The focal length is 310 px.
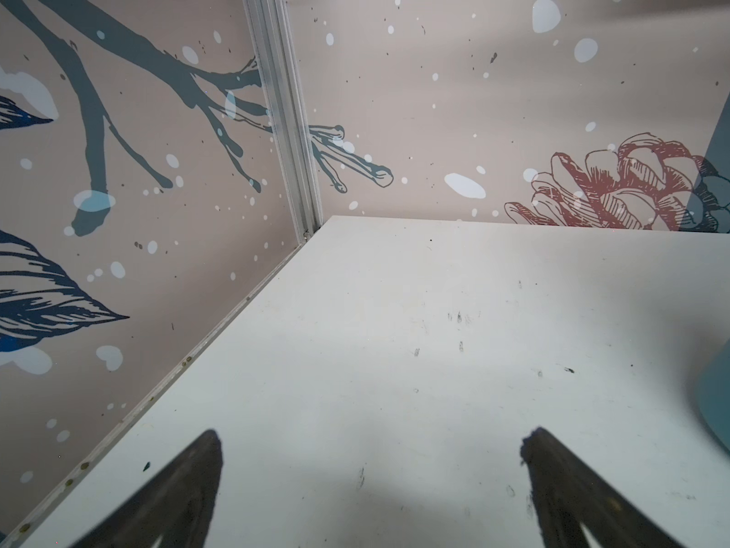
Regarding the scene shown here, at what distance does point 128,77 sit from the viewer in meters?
0.29

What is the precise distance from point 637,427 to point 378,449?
174 millimetres

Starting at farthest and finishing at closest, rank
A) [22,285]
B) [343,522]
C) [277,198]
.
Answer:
[277,198] → [22,285] → [343,522]

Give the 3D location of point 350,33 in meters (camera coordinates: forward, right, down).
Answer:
(0.419, -0.020, -0.310)

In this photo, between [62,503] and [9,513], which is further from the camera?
[9,513]

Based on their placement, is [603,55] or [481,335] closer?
[481,335]

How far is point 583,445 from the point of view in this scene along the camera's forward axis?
0.20 m

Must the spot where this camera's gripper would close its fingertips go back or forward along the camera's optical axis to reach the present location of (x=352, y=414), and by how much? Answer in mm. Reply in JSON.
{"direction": "forward", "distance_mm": 139}

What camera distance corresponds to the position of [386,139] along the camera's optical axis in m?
0.47

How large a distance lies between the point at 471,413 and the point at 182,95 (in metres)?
0.41

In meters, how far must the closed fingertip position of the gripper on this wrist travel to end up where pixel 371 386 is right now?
0.16

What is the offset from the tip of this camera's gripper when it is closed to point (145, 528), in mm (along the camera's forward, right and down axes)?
(-30, -46, 0)

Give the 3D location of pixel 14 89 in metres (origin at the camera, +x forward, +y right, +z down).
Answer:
(0.222, -0.249, -0.122)

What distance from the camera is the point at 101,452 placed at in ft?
0.95

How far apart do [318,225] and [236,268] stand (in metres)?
0.18

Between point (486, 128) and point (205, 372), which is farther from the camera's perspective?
point (486, 128)

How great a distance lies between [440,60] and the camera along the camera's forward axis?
403 mm

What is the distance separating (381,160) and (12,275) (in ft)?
1.39

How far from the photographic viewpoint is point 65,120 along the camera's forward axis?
249 mm

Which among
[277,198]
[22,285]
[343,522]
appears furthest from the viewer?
[277,198]

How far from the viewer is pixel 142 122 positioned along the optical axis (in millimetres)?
303

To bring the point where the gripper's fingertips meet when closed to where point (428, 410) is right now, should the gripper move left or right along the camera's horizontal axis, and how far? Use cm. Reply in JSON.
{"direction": "right", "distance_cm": 4.6}

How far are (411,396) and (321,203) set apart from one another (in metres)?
0.40

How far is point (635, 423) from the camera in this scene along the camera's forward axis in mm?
206

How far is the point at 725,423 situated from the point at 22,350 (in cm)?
47.8

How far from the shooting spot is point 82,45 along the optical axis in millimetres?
254

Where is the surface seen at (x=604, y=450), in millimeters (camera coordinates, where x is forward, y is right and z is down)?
(195, 153, 105)
